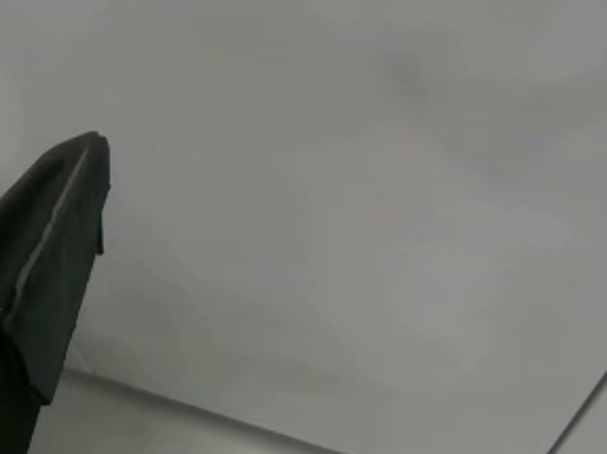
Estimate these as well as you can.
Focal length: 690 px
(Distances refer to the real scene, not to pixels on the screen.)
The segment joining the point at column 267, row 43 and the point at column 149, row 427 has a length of 49cm.
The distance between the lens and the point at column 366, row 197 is 33cm.
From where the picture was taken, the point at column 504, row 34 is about 23cm away.
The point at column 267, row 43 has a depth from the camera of 28cm.
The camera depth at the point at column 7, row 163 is 43cm.
